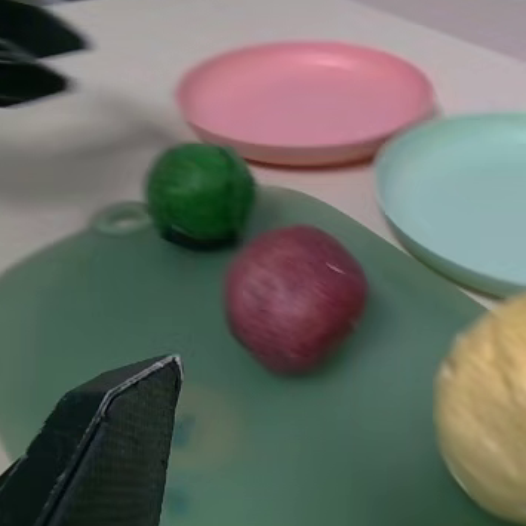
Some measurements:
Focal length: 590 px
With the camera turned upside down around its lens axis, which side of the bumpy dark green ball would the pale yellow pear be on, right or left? left
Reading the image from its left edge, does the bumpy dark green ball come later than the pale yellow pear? no
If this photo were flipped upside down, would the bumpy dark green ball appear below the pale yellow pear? yes
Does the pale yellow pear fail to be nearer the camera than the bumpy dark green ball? no
